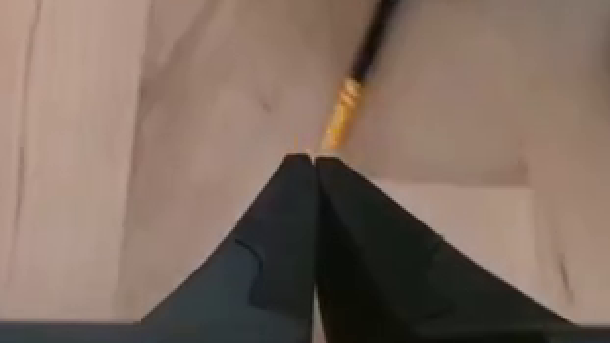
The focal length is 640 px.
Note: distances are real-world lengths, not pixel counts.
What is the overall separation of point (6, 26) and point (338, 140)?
8.9 centimetres

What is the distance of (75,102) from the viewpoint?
5.91 inches

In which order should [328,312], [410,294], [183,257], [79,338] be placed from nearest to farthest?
1. [79,338]
2. [410,294]
3. [328,312]
4. [183,257]

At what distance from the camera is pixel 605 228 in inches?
5.83

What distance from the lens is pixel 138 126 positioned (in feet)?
0.49

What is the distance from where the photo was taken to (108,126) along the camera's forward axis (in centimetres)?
14.9

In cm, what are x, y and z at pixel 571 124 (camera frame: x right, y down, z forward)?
(6.3, -1.1, 15.5)

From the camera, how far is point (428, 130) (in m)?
0.15

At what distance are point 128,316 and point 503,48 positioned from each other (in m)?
0.11

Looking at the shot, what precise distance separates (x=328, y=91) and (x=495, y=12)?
48 mm

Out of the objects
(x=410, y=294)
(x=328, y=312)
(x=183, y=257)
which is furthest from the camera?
(x=183, y=257)

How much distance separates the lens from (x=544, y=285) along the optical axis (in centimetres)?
14.4

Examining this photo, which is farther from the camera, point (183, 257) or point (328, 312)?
point (183, 257)

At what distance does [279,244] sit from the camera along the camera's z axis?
74 mm

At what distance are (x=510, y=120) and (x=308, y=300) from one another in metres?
0.11

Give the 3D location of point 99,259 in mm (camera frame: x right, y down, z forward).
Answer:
(-46, 19, 140)

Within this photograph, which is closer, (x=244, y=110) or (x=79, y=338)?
(x=79, y=338)

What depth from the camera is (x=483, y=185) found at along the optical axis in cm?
14.9

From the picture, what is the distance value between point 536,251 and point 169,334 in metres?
0.13

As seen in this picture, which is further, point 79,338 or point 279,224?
point 279,224

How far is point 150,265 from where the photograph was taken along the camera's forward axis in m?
0.14

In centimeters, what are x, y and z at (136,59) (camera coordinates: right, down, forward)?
(-4.2, -2.8, 15.4)

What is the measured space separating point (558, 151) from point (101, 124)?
108 mm
